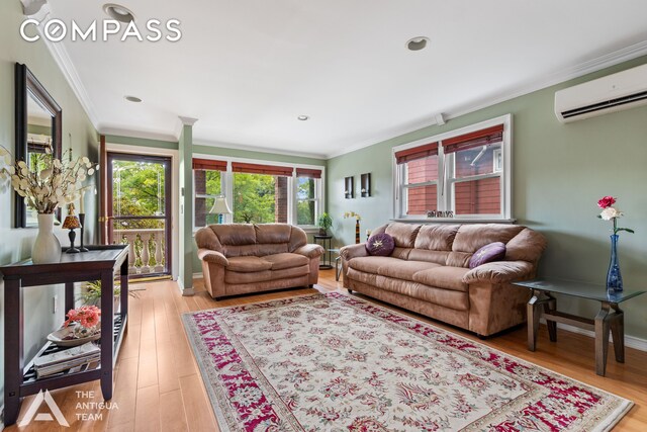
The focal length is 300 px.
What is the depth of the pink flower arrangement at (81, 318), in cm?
219.9
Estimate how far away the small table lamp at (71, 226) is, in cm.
231.6
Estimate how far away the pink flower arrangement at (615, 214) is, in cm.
242.0
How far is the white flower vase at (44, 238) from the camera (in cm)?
178.8
